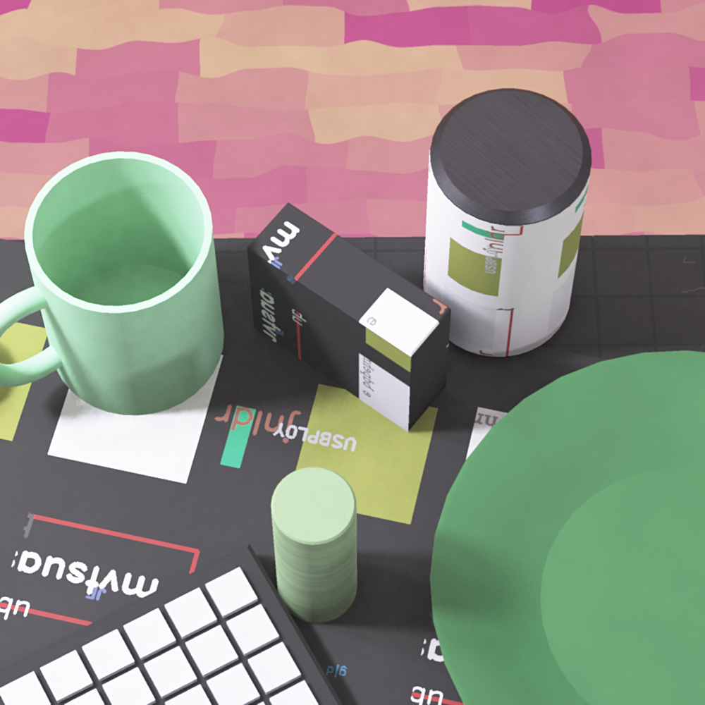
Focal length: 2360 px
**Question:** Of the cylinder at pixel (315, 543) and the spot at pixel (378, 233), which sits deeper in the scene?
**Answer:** The spot at pixel (378, 233) is farther.

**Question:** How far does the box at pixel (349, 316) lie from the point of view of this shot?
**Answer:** That's 97.8 centimetres.

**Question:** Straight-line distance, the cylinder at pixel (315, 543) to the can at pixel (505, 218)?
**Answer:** It comes to 15.1 centimetres.

